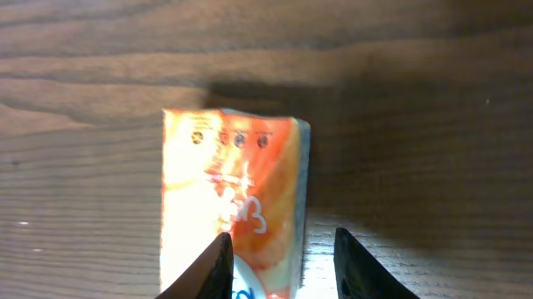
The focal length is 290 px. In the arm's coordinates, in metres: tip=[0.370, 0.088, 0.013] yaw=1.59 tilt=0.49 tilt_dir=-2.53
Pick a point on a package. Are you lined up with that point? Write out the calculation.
Package: pixel (236, 153)
Where the gripper would land: (278, 253)
Offset right in the picture ≈ -0.012 m
Offset up in the picture ≈ 0.034 m
Picture right, in the arm's axes = (cos(yaw), sin(yaw)) = (cos(1.59), sin(1.59)) = (-0.019, 1.000)
Picture up, in the arm's axes = (-sin(yaw), cos(yaw)) = (-1.000, -0.019)
Move = offset right × picture right + offset up × picture up = -0.012 × (-0.019, 1.000) + 0.034 × (-1.000, -0.019) = (-0.034, -0.013) m
New position = tip + move = (0.370, 0.088) + (-0.034, -0.013) = (0.336, 0.075) m
Distance to move = √((-0.034)² + (-0.013)²) = 0.036 m
Lined up (within 0.02 m)? 0.036 ≥ 0.02, so no
